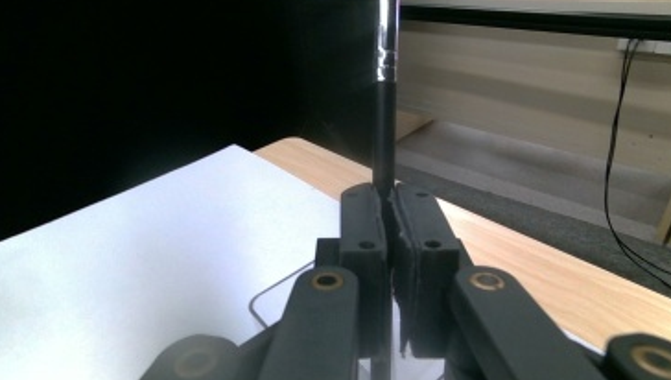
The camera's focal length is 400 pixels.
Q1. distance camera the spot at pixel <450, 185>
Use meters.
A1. The depth is 1.789 meters.

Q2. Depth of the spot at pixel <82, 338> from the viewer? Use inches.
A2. Estimated at 12.7 inches.

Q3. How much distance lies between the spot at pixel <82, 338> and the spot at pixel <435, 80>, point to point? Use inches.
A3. Roughly 57.6 inches.

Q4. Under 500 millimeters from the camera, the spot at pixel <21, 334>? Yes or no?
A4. Yes

